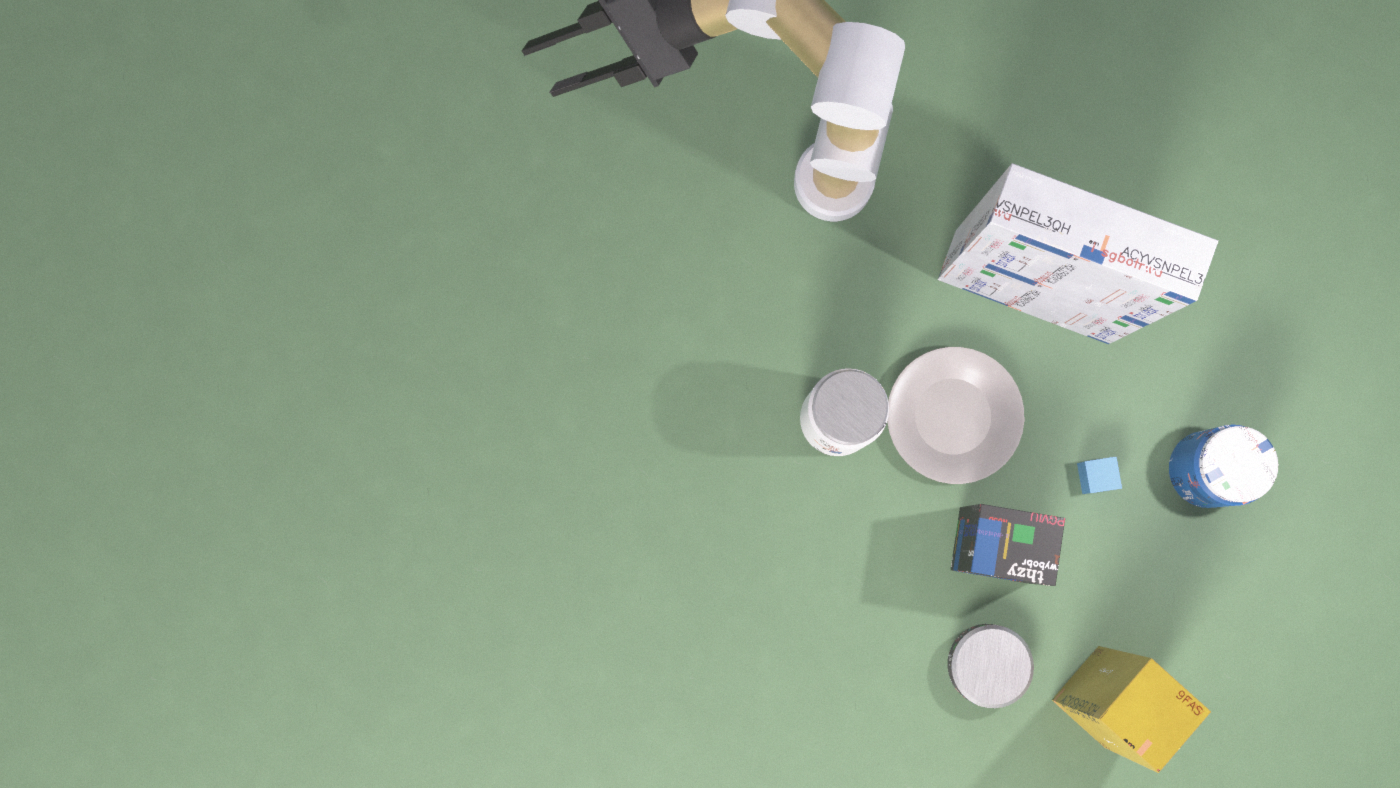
depth of the plate at (955, 415)
Answer in a sentence.
Answer: In this image, the depth of the plate at (955, 415) is roughly 5.4ft.
Compute the norm of the vector from the point at (188, 30) to the box at (1008, 544). Answer in a sentence.
Answer: The distance separating the point at (188, 30) and the box at (1008, 544) is roughly 3.4ft.
Is it more than 12ft from the camera to the jar at (1223, 466)? True or false?
Answer: false
Guess how far the box at (1008, 544) is from the lens. Answer in a sentence.
Answer: Judging by eye, the box at (1008, 544) is 5.0ft from the camera.
How far away from the viewer does the point at (426, 342) sit? Answer in a sentence.
Answer: From where the picture was taken, the point at (426, 342) is about 5.5ft away.
Kindly provide the distance between the jar at (1223, 466) and the plate at (955, 415). Answer in a sentence.
Answer: The Euclidean distance from the jar at (1223, 466) to the plate at (955, 415) measures 0.9ft.
depth from camera for the point at (997, 394)
Answer in a sentence.
Answer: The z-distance from the camera to the point at (997, 394) is 5.4ft.
Estimate depth: the can at (990, 665). Answer in a sentence.
Answer: Seen from the camera, the can at (990, 665) lies at a depth of 5.2ft.
